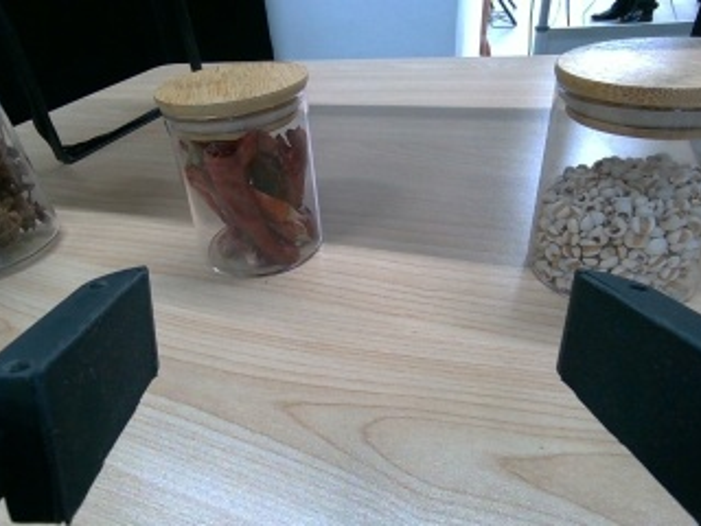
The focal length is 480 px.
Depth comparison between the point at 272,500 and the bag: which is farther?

No bag in this image

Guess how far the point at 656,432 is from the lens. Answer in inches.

3.0 inches

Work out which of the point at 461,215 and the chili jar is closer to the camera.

The chili jar

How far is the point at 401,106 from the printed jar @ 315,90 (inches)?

No printed jar in this image

